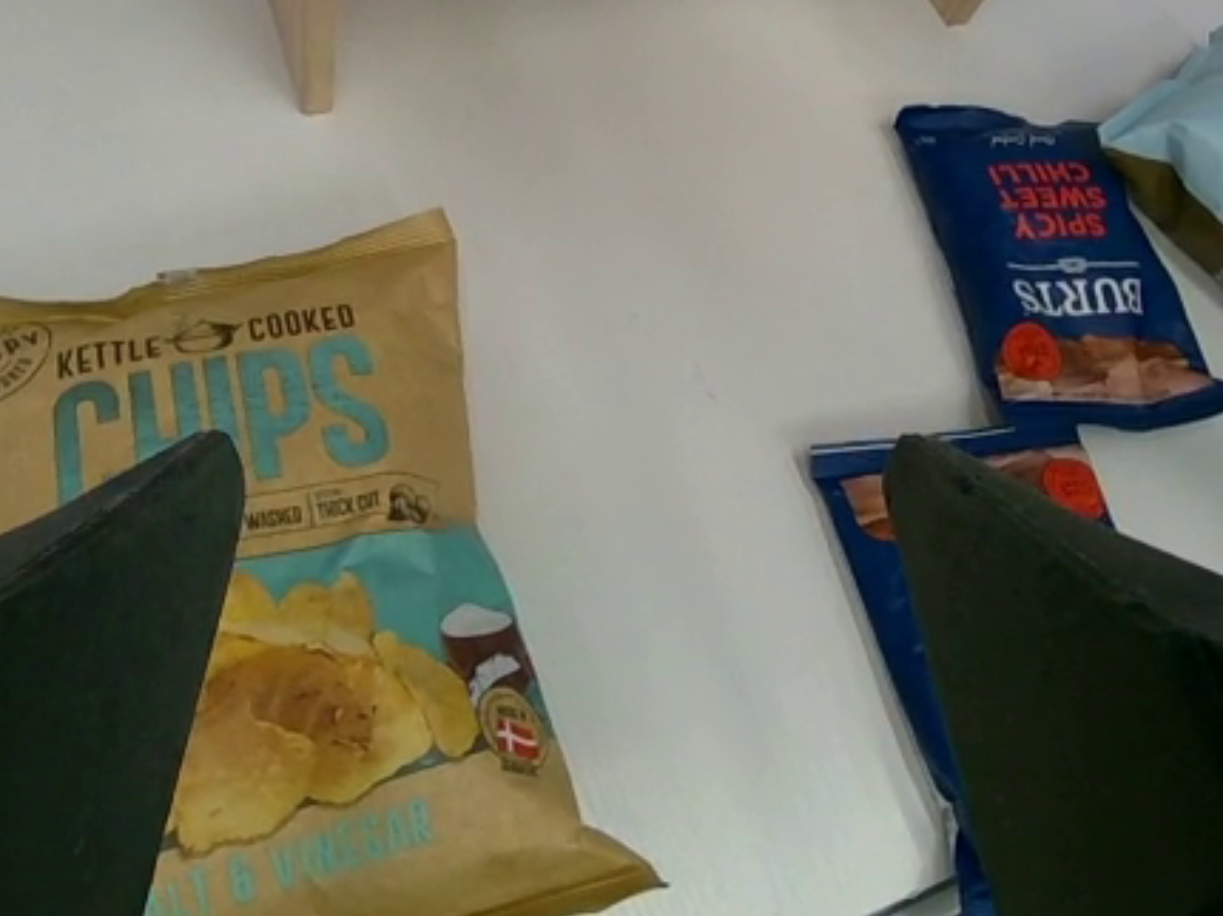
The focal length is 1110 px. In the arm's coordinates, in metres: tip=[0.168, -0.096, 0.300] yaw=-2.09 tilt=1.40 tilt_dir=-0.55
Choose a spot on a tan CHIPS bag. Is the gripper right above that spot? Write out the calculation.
Tan CHIPS bag: pixel (371, 809)
Going straight down, the gripper lands at: (431, 753)
Offset right in the picture ≈ -0.016 m
Offset up in the picture ≈ -0.017 m
Picture right, in the arm's axes = (cos(yaw), sin(yaw)) = (cos(-2.09), sin(-2.09)) = (-0.496, -0.868)
Picture up, in the arm's axes = (-sin(yaw), cos(yaw)) = (0.868, -0.496)
Move = offset right × picture right + offset up × picture up = -0.016 × (-0.496, -0.868) + (-0.017) × (0.868, -0.496) = (-0.007, 0.022) m
Target = tip + move = (0.168, -0.096) + (-0.007, 0.022) = (0.161, -0.074) m
Length of the move = √((-0.007)² + 0.022²) = 0.023 m
Lined up (within 0.02 m)? 0.023 ≥ 0.02, so no
